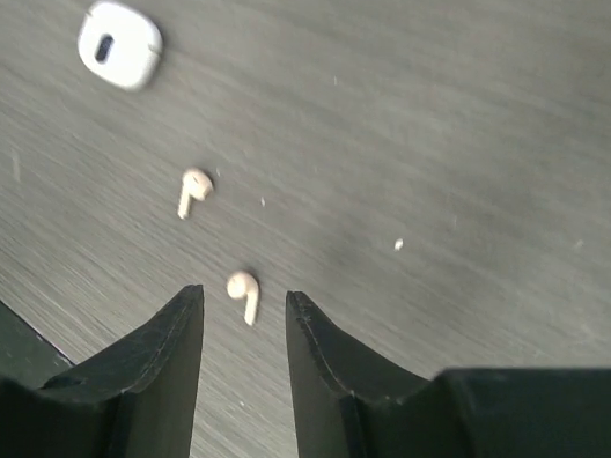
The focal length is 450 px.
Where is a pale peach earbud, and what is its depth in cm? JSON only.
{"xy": [242, 286], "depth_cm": 26.2}
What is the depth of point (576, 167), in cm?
20.9
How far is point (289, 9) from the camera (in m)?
0.255
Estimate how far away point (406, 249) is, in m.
0.239
